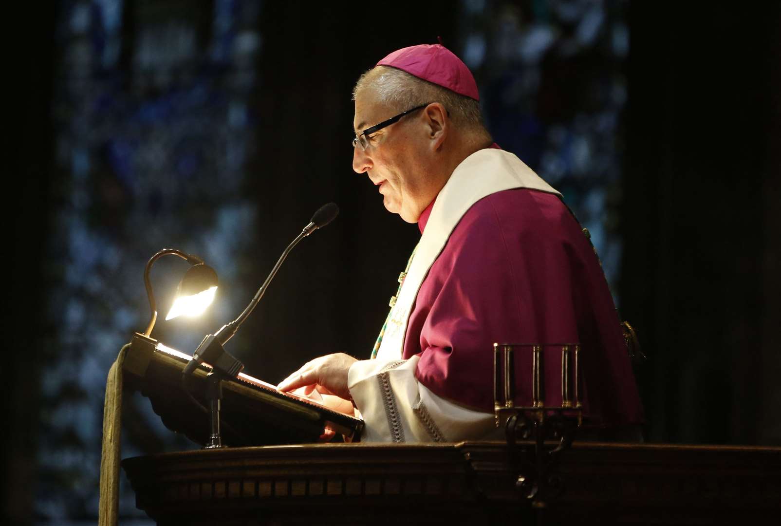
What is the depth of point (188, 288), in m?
6.262
